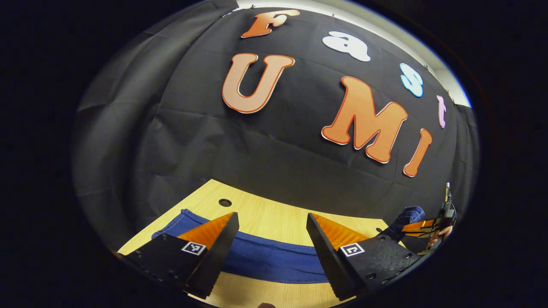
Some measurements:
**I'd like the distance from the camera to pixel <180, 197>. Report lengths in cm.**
64.7 cm or so.

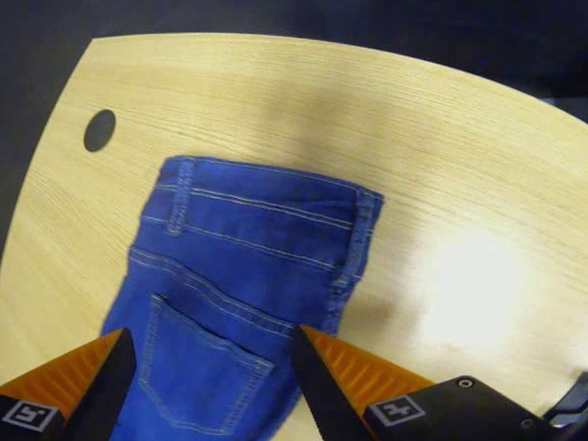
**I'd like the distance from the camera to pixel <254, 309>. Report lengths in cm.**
18.6 cm or so.

